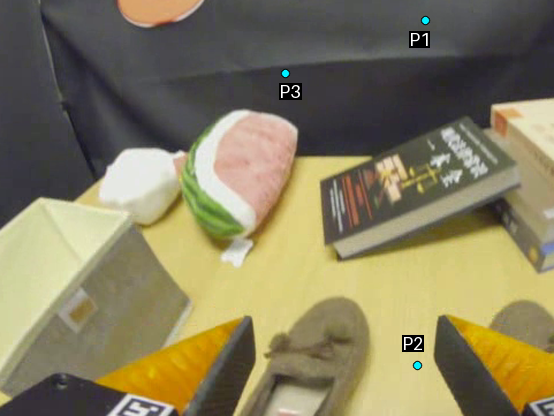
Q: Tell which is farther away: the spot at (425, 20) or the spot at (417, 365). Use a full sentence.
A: Comparing the spot at (425, 20) with the spot at (417, 365), the object at greater depth is the spot at (425, 20).
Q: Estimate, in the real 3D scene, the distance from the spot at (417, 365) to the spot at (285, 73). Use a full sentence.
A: The real-world distance between the spot at (417, 365) and the spot at (285, 73) is approximately 66.9 centimetres.
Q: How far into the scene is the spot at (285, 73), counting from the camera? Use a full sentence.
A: The spot at (285, 73) sits 73.6 centimetres from the camera.
